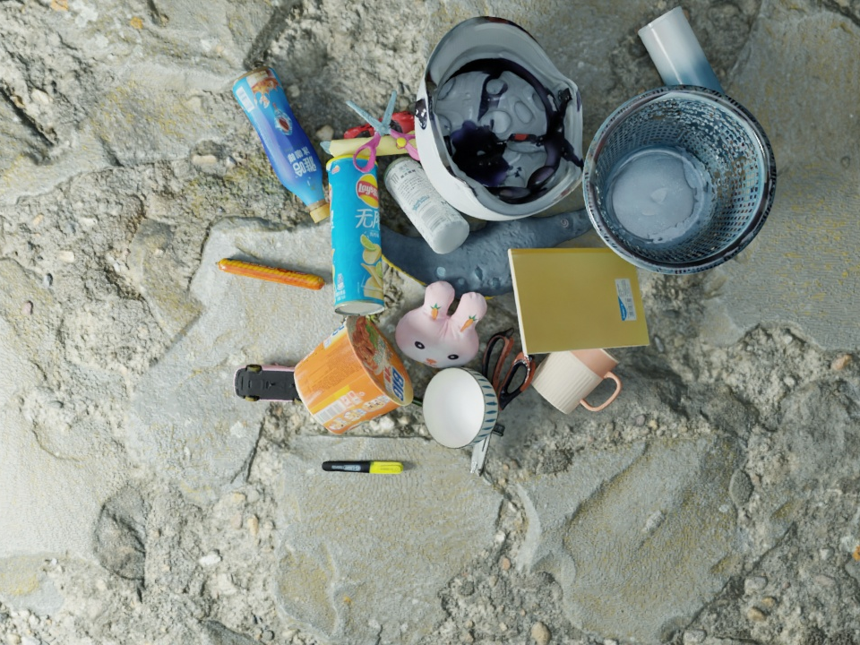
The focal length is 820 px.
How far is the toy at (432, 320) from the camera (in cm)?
115.6
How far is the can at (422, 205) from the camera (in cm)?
111.8
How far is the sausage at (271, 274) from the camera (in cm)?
119.1
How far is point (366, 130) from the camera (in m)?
1.14
